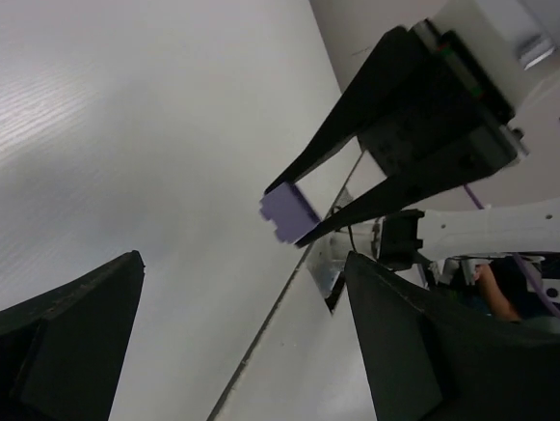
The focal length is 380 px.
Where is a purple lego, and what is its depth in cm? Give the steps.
Location: (286, 208)
Opposite edges: (272, 191), (304, 235)
Apparent span = sqrt((304 - 272)**2 + (235 - 191)**2) = 54 px
Real span ~ 3.2 cm
Depth = focal length * real span / apparent span = 380 * 3.2 / 54 = 22.5 cm
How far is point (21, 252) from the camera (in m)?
0.288
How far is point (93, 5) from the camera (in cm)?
34.5
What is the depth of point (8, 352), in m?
0.070
